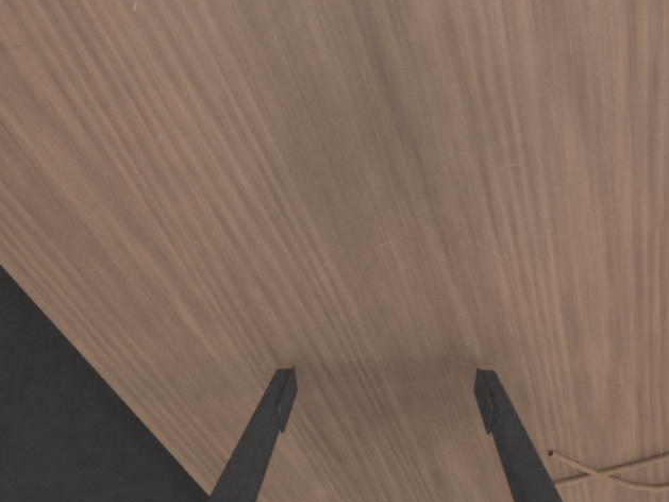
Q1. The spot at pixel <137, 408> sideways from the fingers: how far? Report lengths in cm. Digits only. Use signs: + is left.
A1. 11.3

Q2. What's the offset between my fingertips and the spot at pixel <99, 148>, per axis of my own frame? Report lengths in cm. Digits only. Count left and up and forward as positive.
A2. [9.0, 8.3, 0.9]

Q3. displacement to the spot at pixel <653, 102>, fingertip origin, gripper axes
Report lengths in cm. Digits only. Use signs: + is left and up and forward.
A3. [-7.6, 9.6, 0.6]

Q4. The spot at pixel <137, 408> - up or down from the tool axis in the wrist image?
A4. down

